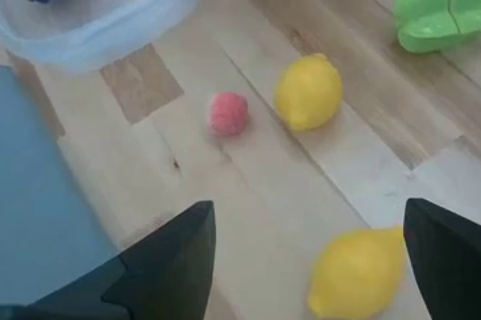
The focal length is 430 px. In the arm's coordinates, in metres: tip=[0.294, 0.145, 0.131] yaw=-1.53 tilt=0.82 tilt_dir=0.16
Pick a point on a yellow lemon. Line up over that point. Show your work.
Yellow lemon: at (309, 92)
Where the gripper would land: (321, 282)
Gap right in the picture ≈ -0.002 m
Gap up in the picture ≈ 0.112 m
Picture right, in the arm's axes = (cos(yaw), sin(yaw)) = (cos(-1.53), sin(-1.53)) = (0.041, -0.999)
Picture up, in the arm's axes = (-sin(yaw), cos(yaw)) = (0.999, 0.041)
Move = gap right · picture right + gap up · picture up = -0.002 · (0.041, -0.999) + 0.112 · (0.999, 0.041) = (0.112, 0.007) m
Goal = tip + move = (0.294, 0.145) + (0.112, 0.007) = (0.406, 0.152) m
Length of the move = √(0.112² + 0.007²) = 0.112 m
Lined up before moving (within 0.02 m)? 0.112 ≥ 0.02, so no
